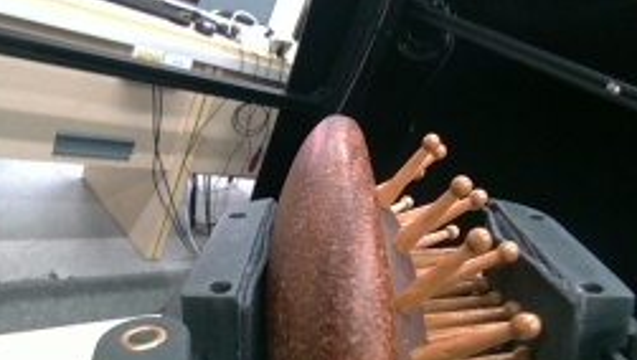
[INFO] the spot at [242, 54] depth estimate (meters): 1.61
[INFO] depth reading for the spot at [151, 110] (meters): 1.53
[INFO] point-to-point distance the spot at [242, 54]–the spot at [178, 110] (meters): 0.24
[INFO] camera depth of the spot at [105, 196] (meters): 1.96
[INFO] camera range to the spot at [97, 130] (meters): 1.48
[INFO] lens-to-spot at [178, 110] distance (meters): 1.58
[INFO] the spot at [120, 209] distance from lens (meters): 1.88
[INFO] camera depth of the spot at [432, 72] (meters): 1.50
